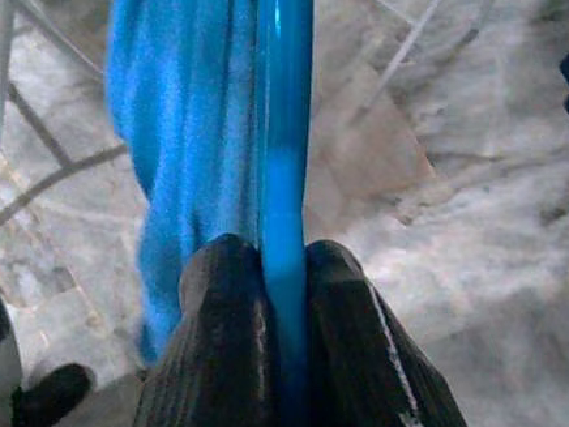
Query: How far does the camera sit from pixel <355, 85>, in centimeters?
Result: 117.8
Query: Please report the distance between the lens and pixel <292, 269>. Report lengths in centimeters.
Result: 7.5
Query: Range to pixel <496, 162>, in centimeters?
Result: 110.3
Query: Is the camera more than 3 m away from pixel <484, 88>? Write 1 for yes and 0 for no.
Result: 0
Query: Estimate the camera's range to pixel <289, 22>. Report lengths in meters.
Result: 0.080
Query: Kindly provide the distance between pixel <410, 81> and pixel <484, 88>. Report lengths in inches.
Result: 6.5
